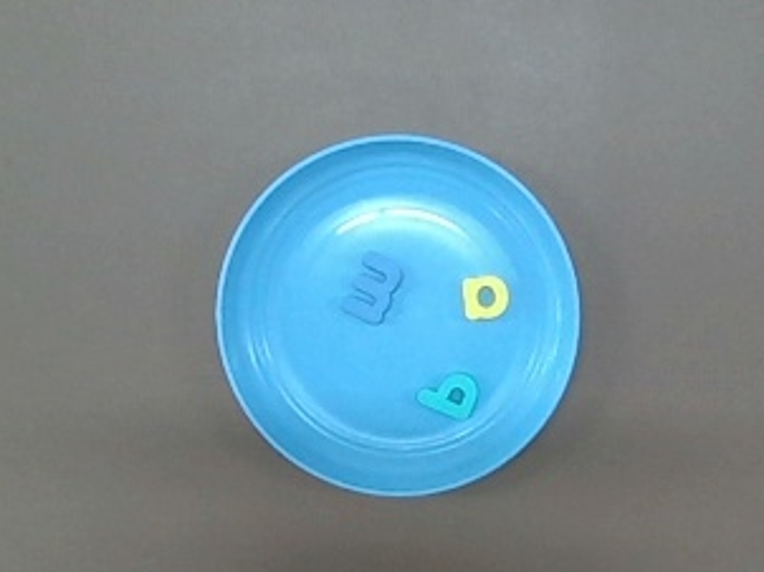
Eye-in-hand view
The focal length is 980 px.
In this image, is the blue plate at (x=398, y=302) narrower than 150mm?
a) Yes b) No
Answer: b) No
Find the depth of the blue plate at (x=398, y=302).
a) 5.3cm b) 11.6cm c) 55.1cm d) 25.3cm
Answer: c) 55.1cm
